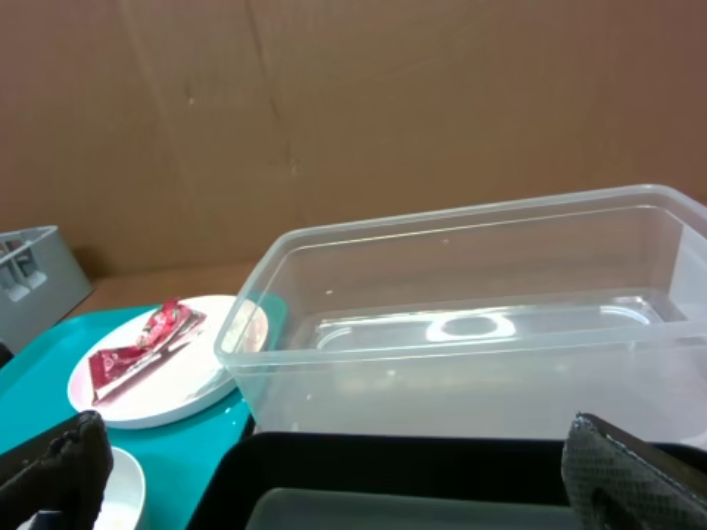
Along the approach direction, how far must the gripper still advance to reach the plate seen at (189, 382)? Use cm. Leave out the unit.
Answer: 27.3
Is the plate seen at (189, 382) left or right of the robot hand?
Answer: left
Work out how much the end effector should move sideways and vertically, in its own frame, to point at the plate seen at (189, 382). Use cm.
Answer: left 13.3 and down 20.5
